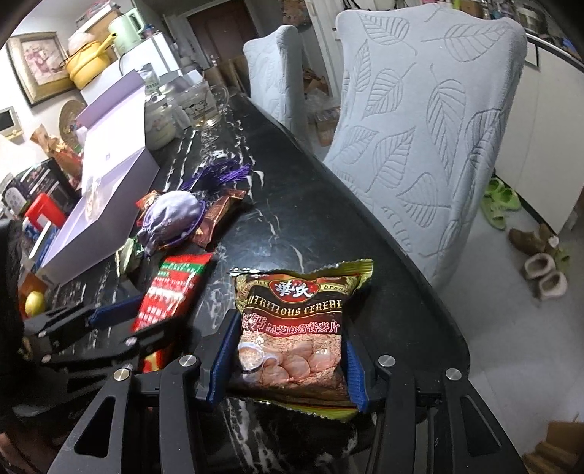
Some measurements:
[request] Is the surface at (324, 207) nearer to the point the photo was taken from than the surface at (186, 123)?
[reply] Yes.
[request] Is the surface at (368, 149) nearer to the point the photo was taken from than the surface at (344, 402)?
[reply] No.
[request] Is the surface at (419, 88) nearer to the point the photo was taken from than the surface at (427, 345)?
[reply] No.
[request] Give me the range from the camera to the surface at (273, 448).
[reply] 8.7 cm.
